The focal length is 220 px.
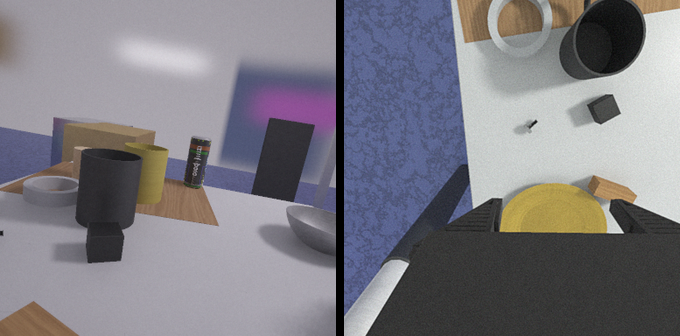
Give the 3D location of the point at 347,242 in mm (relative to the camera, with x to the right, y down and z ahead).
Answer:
(-978, 445, 1331)

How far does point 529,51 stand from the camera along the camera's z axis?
14.00 inches

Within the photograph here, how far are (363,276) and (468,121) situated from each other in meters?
1.516

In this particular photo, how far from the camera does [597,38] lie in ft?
1.193

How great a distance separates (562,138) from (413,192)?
3.362ft

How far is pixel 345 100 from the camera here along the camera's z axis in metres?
1.055

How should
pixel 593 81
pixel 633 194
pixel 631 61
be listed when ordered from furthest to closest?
pixel 633 194, pixel 593 81, pixel 631 61

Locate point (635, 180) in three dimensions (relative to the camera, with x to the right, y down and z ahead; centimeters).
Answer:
(25.3, 2.7, 45.0)

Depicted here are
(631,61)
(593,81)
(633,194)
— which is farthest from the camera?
(633,194)

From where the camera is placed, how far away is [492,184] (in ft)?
1.519

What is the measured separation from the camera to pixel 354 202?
124.0cm

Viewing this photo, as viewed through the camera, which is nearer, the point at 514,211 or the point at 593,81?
the point at 593,81

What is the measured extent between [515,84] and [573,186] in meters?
0.226

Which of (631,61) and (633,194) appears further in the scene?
(633,194)

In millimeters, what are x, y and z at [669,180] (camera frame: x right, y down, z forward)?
(323, 27, 448)

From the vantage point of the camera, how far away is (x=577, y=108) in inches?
16.00

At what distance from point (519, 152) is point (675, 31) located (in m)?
0.334

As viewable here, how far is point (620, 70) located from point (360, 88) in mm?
1160

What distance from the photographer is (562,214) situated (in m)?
0.477

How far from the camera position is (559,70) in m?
0.386

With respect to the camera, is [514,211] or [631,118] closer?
[631,118]

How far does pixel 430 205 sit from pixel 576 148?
52.9 centimetres

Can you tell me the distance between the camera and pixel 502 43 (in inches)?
13.90
